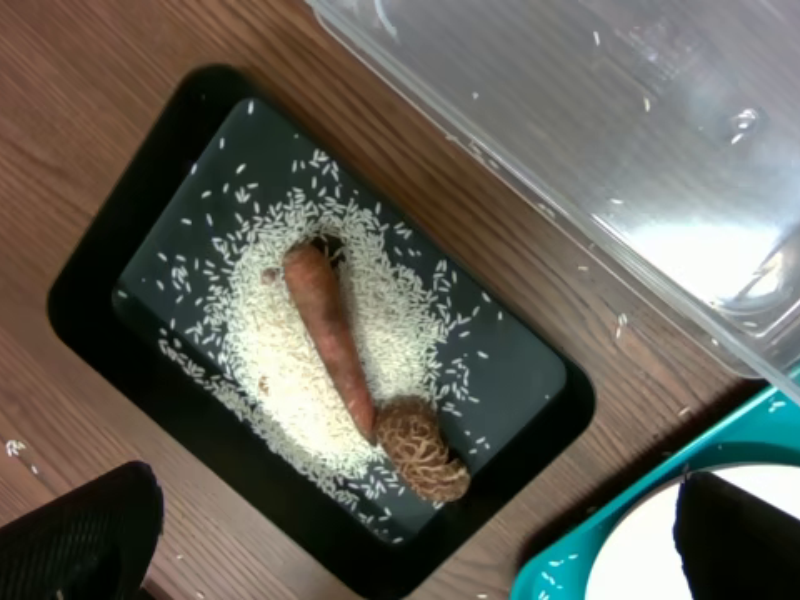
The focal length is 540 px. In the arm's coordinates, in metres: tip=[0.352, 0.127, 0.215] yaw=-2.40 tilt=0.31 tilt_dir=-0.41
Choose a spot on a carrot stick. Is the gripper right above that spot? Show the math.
Carrot stick: at (309, 272)
Spot straight below the gripper: (469, 296)
Offset right in the picture ≈ -0.086 m
Offset up in the picture ≈ 0.015 m
Picture right, in the arm's axes = (cos(yaw), sin(yaw)) = (cos(-2.40), sin(-2.40)) = (-0.737, -0.675)
Picture up, in the arm's axes = (-sin(yaw), cos(yaw)) = (0.675, -0.737)
Move = offset right × picture right + offset up × picture up = -0.086 × (-0.737, -0.675) + 0.015 × (0.675, -0.737) = (0.074, 0.047) m
New position = tip + move = (0.352, 0.127) + (0.074, 0.047) = (0.426, 0.174) m
Length of the move = √(0.074² + 0.047²) = 0.088 m
Lined up (within 0.02 m)? 0.088 ≥ 0.02, so no
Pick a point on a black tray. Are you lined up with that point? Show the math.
Black tray: at (112, 310)
Spot straight below the gripper: (469, 296)
Offset right in the picture ≈ -0.228 m
Offset up in the picture ≈ -0.016 m
Picture right, in the arm's axes = (cos(yaw), sin(yaw)) = (cos(-2.40), sin(-2.40)) = (-0.737, -0.675)
Picture up, in the arm's axes = (-sin(yaw), cos(yaw)) = (0.675, -0.737)
Move = offset right × picture right + offset up × picture up = -0.228 × (-0.737, -0.675) + (-0.016) × (0.675, -0.737) = (0.157, 0.166) m
New position = tip + move = (0.352, 0.127) + (0.157, 0.166) = (0.509, 0.293) m
Length of the move = √(0.157² + 0.166²) = 0.228 m
Lined up (within 0.02 m)? 0.228 ≥ 0.02, so no
